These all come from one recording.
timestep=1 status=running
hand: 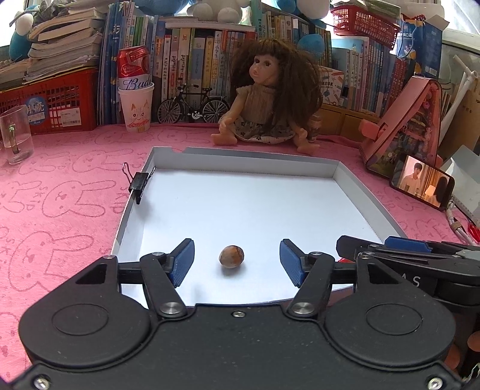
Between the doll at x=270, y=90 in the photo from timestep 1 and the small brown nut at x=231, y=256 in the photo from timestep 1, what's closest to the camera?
the small brown nut
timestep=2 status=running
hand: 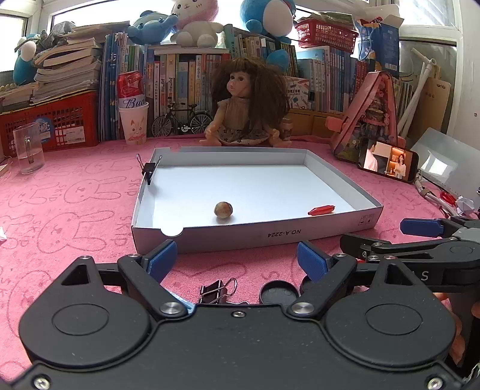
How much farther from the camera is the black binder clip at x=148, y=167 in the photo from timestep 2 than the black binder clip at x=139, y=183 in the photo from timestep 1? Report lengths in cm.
7.5 centimetres
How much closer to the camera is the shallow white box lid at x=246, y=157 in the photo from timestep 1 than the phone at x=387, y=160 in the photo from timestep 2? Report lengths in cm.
12.4 centimetres
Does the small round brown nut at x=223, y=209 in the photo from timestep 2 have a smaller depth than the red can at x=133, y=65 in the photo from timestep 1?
yes
